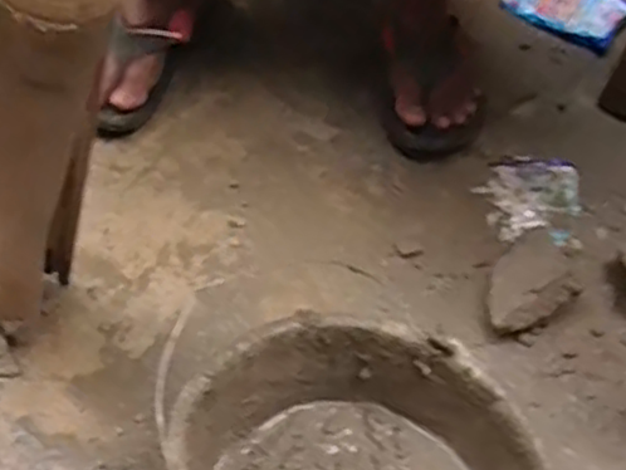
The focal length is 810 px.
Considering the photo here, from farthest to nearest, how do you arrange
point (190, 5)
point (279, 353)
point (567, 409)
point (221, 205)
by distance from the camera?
1. point (190, 5)
2. point (221, 205)
3. point (567, 409)
4. point (279, 353)

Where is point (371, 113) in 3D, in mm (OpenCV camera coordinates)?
(64, -133, 938)

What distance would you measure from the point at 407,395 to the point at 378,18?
56.8cm

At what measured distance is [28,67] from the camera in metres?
0.437

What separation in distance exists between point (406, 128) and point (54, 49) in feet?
1.737

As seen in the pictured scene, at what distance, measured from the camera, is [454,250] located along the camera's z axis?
817mm

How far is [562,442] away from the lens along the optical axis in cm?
68.8

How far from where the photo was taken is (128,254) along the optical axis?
772 millimetres

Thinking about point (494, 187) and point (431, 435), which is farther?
point (494, 187)

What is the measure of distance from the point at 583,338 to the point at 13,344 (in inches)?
20.35

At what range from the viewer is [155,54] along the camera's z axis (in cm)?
89.4

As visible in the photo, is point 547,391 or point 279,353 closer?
point 279,353

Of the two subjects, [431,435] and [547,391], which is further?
[547,391]

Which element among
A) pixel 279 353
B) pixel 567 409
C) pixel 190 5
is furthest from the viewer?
pixel 190 5

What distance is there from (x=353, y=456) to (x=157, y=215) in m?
0.346

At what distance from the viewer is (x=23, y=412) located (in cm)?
65.1

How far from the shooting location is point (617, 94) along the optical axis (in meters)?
0.952

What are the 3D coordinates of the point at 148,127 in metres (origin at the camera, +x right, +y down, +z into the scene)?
(-0.178, -0.115, 0.885)

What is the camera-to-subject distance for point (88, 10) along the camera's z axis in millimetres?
419

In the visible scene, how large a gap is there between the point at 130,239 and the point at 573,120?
52.6cm

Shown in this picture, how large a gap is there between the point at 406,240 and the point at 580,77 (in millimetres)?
356

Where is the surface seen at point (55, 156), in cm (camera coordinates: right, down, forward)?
(-16.8, -5.1, 52.8)

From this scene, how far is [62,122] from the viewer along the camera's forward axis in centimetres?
49.3
